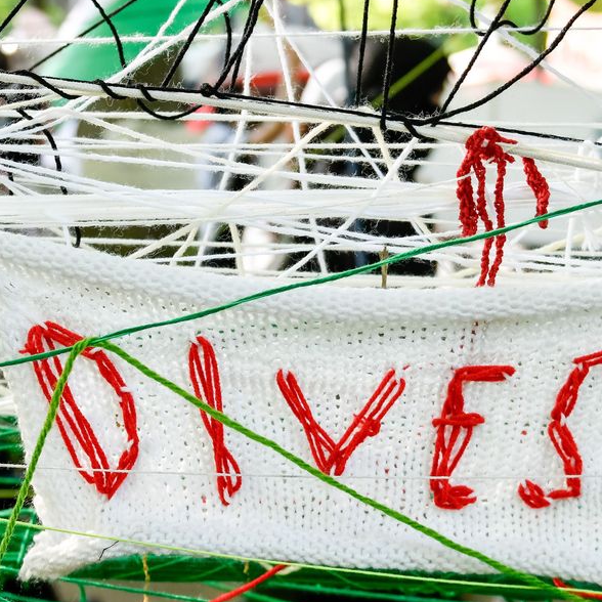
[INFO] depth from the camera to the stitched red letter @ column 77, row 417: 0.76m
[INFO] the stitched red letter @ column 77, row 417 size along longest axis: 0.08m
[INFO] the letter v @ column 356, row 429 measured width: 0.05m
